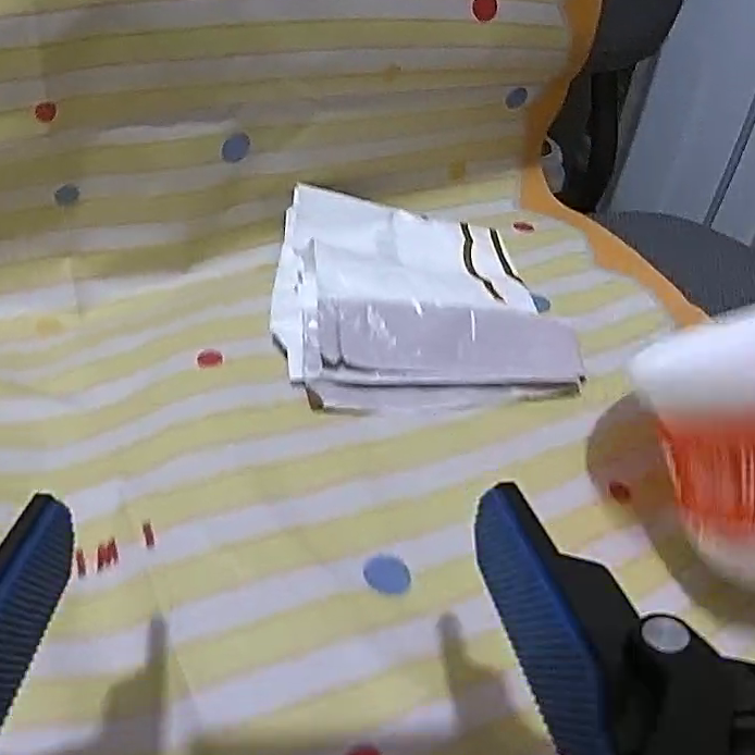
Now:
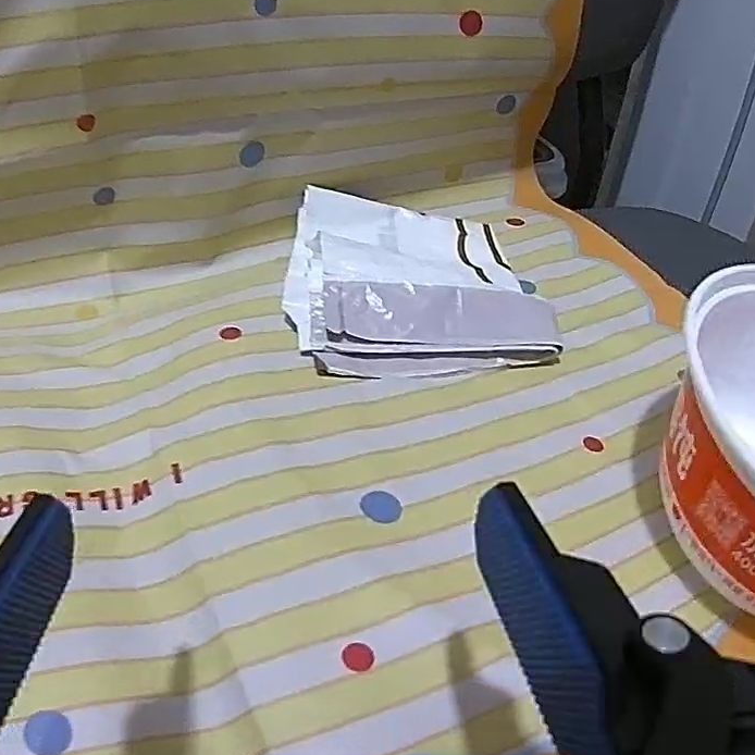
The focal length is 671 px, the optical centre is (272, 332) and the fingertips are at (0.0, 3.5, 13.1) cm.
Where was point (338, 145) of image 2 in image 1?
[334, 139]
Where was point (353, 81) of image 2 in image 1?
[353, 67]
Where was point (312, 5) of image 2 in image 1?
out of view
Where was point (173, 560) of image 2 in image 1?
[144, 642]
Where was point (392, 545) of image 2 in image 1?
[401, 621]
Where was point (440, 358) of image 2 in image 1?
[450, 389]
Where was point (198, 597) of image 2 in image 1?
[175, 683]
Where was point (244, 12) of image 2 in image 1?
out of view
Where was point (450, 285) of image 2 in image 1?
[462, 305]
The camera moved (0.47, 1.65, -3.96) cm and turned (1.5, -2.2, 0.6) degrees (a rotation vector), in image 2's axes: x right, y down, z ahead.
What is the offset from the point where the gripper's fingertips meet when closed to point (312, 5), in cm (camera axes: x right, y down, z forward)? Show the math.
Same point in image 1: out of view, so can't triangulate
Depth by eye ≈ 29.7 cm
Right of the camera ≈ 2.0 cm
Down from the camera ≈ -15.8 cm
From the fingertips = (right, down, depth) - fingertips = (2.0, -15.8, 29.7) - (0.0, 3.5, 13.1) = (2.0, -19.3, 16.6) cm
Would the fingertips close on that exact spot? no
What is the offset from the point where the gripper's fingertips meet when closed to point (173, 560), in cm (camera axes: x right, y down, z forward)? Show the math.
Same point in image 1: (144, 642)
Lens distortion: too large to triangulate
Depth by eye ≈ 21.0 cm
Right of the camera ≈ -3.2 cm
Down from the camera ≈ 7.5 cm
From the fingertips = (right, down, depth) - fingertips = (-3.2, 7.5, 21.0) - (0.0, 3.5, 13.1) = (-3.2, 4.0, 7.9) cm
Would the fingertips close on that exact spot? no
